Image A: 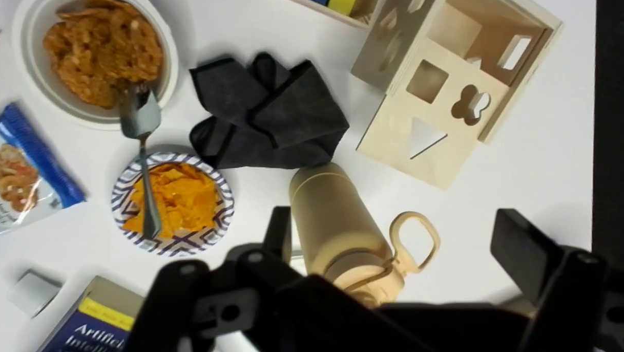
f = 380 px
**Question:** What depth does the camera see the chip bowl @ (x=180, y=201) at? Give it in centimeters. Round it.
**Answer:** Maybe 51 centimeters.

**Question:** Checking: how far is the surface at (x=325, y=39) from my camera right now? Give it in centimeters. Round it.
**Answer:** The camera is 48 centimeters from the surface at (x=325, y=39).

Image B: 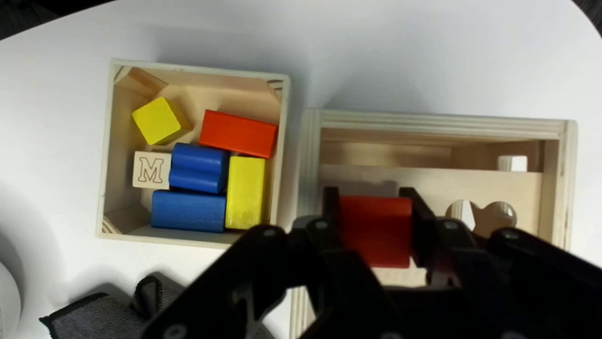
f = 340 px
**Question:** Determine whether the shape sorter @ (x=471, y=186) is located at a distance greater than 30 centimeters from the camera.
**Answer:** no

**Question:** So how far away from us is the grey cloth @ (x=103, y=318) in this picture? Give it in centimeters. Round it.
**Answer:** I'd estimate 29 centimeters.

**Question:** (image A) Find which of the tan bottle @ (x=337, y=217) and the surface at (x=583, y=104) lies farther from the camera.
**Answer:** The surface at (x=583, y=104) is more distant.

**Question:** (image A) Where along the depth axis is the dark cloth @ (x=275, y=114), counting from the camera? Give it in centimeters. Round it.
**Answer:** I'd say 47 centimeters.

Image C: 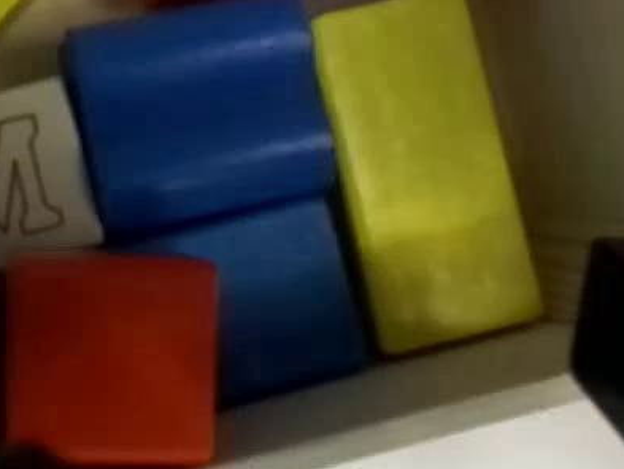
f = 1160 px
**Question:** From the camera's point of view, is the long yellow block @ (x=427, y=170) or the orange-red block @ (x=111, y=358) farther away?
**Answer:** The long yellow block.

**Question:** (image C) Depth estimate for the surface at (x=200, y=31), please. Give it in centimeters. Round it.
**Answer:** Approximately 20 centimeters.

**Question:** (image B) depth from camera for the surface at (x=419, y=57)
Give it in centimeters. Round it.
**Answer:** 31 centimeters or so.

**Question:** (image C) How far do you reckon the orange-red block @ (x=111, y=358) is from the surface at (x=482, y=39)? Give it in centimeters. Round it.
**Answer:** Roughly 10 centimeters in a straight line.

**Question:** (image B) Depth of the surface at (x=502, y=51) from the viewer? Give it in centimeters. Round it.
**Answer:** Around 31 centimeters.

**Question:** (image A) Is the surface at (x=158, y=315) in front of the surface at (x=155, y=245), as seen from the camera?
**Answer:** yes

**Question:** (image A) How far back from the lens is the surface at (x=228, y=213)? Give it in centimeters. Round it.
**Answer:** I'd say 51 centimeters.

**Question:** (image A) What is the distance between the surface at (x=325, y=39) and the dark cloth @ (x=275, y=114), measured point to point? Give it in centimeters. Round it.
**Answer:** Somewhere around 12 centimeters.

